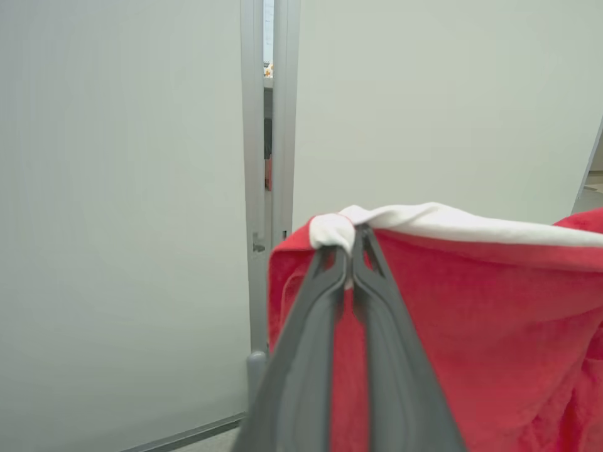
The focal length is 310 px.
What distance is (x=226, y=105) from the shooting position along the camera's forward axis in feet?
1.510

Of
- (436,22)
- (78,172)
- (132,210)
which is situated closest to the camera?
(78,172)

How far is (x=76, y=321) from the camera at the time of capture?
1.669 ft

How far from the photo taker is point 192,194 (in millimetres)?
494

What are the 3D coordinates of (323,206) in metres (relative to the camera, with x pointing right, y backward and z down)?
(0.043, -0.577, -0.037)

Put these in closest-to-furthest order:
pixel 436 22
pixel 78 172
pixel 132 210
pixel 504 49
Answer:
pixel 78 172
pixel 132 210
pixel 436 22
pixel 504 49

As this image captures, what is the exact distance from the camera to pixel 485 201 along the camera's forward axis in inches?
28.85

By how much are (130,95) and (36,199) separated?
0.187 m

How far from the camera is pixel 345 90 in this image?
0.508m

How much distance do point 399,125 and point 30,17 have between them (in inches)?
21.43

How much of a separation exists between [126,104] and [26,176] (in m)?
0.156

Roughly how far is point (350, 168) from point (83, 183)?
16.19 inches

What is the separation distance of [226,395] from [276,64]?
648 millimetres

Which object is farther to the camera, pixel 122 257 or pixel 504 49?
pixel 504 49

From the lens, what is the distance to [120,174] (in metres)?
0.452

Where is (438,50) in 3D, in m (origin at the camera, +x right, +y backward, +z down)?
(0.256, -0.535, -0.330)

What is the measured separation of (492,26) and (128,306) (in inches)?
33.28

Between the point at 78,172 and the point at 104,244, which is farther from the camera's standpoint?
the point at 104,244

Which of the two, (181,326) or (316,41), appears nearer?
(316,41)

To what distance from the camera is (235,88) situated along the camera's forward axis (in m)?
0.456

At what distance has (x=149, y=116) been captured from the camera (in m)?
0.436

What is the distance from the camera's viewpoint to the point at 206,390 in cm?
64.7

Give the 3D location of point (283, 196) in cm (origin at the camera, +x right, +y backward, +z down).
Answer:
(-3.0, -54.8, -5.2)
